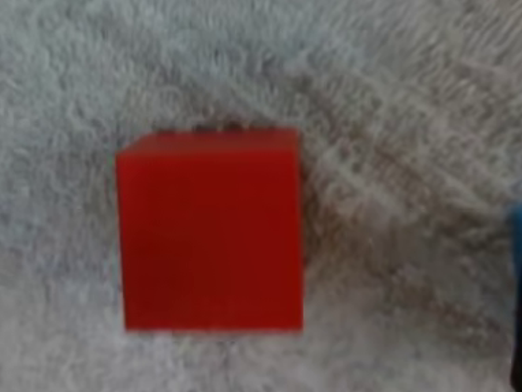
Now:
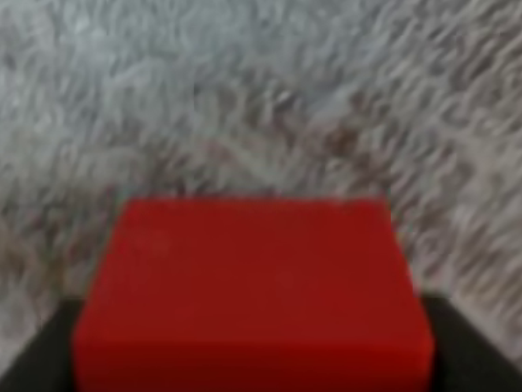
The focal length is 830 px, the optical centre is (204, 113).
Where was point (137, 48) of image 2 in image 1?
[182, 26]
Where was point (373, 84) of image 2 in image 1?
[321, 50]
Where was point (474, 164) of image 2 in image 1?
[380, 99]
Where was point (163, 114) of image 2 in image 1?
[195, 67]
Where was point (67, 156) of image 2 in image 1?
[134, 92]
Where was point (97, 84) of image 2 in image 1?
[157, 46]
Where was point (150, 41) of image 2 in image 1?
[190, 22]
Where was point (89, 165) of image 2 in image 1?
[148, 98]
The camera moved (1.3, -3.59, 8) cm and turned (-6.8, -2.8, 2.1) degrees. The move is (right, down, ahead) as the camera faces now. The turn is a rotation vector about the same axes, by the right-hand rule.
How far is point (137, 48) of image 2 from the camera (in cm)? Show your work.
Match in image 1: (182, 26)
Lens distortion: small
With the camera's turn undone = (182, 26) rotated by (6.8, 2.8, -2.1) degrees = (218, -75)
Shift in y = -75 - 48 = -123 px
Pixels from centre = -75 - 113 = -188 px
Depth = (focal length × move down - pixels from centre × move ahead) / shift = (830 × (-3.59) - (-188) × 8) / (-123) = (-2979.7 - (-1504)) / (-123) = -1475.7 / (-123) = 12.0 cm
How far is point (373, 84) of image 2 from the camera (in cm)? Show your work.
Match in image 1: (321, 50)
Lens distortion: small
With the camera's turn undone = (321, 50) rotated by (6.8, 2.8, -2.1) degrees = (361, -57)
Shift in y = -57 - 84 = -141 px
Pixels from centre = -57 - 113 = -170 px
Depth = (focal length × move down - pixels from centre × move ahead) / shift = (830 × (-3.59) - (-170) × 8) / (-141) = (-2979.7 - (-1360)) / (-141) = -1619.7 / (-141) = 11.5 cm
